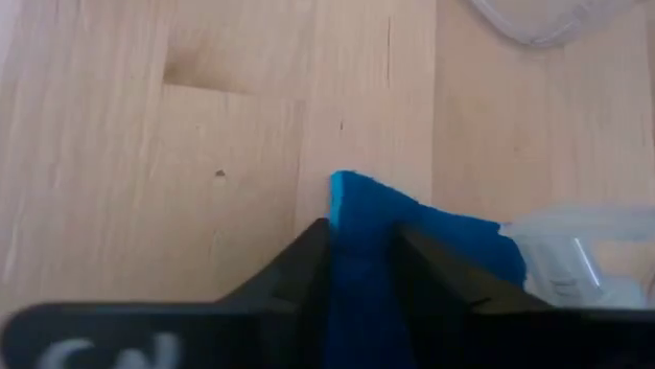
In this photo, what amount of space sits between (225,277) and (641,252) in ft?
0.435

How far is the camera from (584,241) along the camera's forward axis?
106 millimetres

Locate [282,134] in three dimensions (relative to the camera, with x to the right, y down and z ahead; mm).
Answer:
(-13, -14, 97)

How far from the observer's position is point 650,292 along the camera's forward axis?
11.1 cm

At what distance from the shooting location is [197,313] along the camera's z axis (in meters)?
0.034

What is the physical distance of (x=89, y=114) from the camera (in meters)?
0.093

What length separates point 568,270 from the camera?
10.0 cm

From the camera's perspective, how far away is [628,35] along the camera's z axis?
0.121 meters

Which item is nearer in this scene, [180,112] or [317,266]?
[317,266]

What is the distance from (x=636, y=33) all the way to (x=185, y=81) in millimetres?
157

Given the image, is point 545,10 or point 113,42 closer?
point 113,42

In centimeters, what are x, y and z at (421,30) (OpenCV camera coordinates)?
(3.0, -5.0, 10.9)

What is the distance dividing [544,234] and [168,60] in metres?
0.123

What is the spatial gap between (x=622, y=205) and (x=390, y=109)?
0.084 metres

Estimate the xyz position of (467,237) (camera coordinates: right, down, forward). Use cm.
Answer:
(4.1, 1.6, 10.0)

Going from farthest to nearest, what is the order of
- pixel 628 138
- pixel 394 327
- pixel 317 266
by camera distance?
1. pixel 628 138
2. pixel 394 327
3. pixel 317 266

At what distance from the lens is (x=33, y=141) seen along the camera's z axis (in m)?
0.090

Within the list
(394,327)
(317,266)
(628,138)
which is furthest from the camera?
(628,138)

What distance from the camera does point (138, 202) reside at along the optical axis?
9.2 cm

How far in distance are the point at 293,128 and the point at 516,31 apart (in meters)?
0.084

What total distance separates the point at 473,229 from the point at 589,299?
41 mm

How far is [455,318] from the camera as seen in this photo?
6.4 cm
